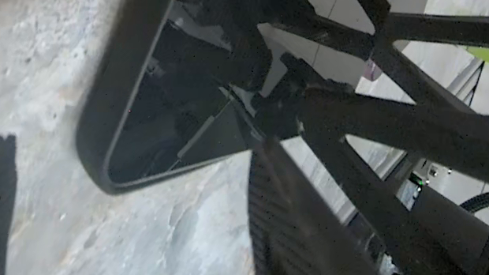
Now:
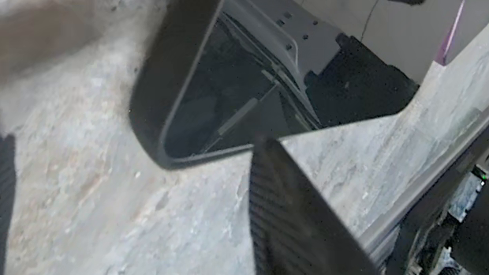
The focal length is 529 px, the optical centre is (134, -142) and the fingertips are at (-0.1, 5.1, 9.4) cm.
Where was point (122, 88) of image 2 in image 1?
[41, 134]
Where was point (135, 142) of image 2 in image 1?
[70, 177]
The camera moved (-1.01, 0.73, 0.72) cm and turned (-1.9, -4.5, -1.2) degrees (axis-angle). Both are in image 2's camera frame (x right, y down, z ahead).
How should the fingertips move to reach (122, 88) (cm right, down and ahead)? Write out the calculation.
Same point in image 1: (41, 134)
Lens distortion: small
With the camera's turn undone = (41, 134) rotated by (1.9, 4.5, 1.2) degrees = (79, 108)
Parallax in x = 79 - 122 = -43 px
Pixels from centre = 79 - 134 = -55 px
Depth = (focal length × move right - pixels from centre × move ahead) / parallax = (529 × (-1.01) - (-55) × 0.72) / (-43) = (-534.29 - (-39.6)) / (-43) = -494.69 / (-43) = 11.5 cm
Right of the camera ≈ -0.2 cm
Down from the camera ≈ 4.6 cm
Offset = (right, down, depth) - fingertips = (-0.2, 4.6, 11.5) - (-0.1, 5.1, 9.4) = (-0.1, -0.5, 2.1) cm
Between the fingers? no
